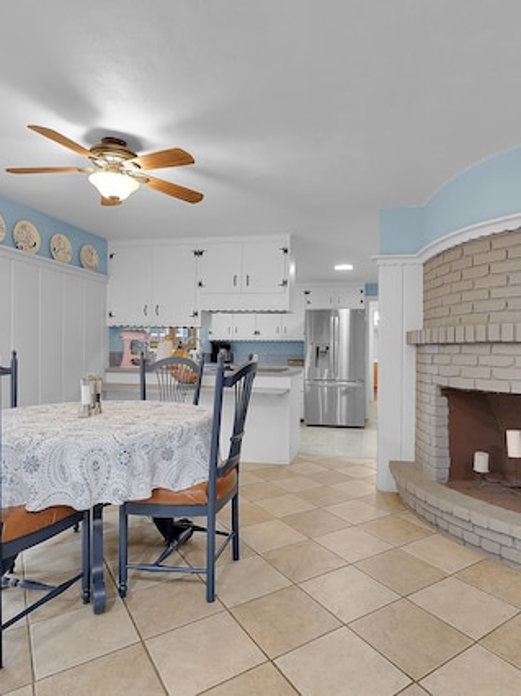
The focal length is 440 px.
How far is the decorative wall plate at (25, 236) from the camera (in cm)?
357.9
